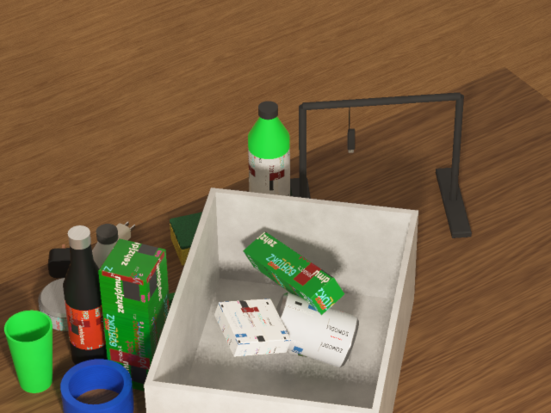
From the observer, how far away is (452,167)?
2759 millimetres

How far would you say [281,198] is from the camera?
2565 millimetres

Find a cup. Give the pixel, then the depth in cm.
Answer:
[31,348], 244.5 cm

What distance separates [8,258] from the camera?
12.681 ft

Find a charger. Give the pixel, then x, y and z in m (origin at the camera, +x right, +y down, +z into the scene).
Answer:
[58, 261], at (-0.322, 0.083, 2.672)

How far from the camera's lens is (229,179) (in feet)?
13.323

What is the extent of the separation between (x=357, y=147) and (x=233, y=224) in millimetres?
390

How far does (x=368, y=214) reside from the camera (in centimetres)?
255.0

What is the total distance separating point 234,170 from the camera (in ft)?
13.400

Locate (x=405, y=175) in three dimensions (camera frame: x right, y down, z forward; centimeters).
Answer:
(20.7, -5.0, 287.0)

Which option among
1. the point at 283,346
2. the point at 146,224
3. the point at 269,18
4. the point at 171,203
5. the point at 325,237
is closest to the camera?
the point at 283,346

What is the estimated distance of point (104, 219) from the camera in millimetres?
3959

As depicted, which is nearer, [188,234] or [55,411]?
[55,411]

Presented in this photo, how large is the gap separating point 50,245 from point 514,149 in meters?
1.325

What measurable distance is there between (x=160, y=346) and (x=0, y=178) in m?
1.816

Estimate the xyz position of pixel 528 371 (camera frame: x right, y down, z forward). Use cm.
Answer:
(35.6, 23.2, 253.2)

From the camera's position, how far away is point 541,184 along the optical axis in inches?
112.10

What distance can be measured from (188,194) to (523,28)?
3.395 feet

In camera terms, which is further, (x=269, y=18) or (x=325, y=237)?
(x=269, y=18)
